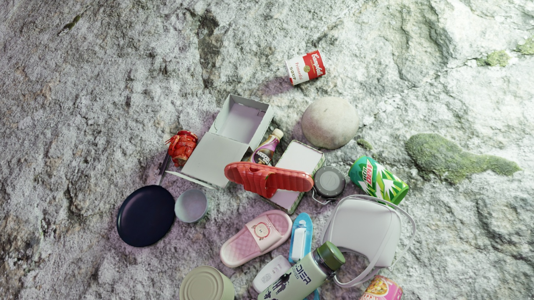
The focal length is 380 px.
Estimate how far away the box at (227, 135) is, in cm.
119.3
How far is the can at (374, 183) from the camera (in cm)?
102.1
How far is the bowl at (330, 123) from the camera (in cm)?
115.5
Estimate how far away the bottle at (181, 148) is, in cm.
123.1
